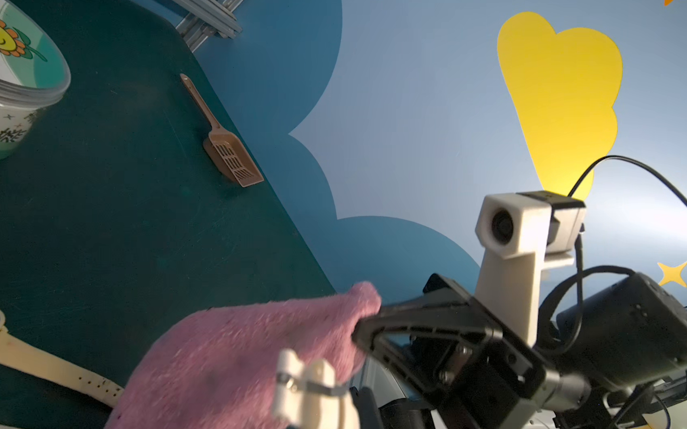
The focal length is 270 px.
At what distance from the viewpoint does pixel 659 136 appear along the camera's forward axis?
19.22 inches

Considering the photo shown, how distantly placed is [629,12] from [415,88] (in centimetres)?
34.9

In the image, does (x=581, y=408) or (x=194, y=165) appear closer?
(x=581, y=408)

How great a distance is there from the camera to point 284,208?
60.1cm

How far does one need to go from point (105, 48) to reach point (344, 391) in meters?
0.511

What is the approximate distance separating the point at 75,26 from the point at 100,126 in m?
0.141

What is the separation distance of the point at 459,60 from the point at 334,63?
24.3 centimetres

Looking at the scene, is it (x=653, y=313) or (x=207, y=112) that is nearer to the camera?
(x=653, y=313)

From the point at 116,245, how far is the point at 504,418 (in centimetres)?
35.6

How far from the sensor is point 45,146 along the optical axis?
0.877ft

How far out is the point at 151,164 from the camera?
0.359 metres

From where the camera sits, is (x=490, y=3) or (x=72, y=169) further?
(x=490, y=3)

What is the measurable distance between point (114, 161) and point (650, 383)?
0.509 m

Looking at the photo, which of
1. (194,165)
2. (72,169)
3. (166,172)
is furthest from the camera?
(194,165)

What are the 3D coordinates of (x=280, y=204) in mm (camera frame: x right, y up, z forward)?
(-137, 16, 597)

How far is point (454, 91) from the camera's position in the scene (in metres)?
0.544

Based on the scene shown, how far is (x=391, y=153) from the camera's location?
23.40 inches

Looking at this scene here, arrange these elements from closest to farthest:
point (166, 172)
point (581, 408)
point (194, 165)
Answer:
point (581, 408) < point (166, 172) < point (194, 165)

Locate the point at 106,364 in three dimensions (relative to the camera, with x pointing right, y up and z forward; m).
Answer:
(-0.197, -0.117, 0.220)

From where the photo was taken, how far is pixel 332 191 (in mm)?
641

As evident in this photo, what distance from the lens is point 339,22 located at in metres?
0.561

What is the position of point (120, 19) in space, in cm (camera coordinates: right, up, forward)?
(-33.3, 27.2, 44.6)

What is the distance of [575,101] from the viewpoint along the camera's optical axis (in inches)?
19.86
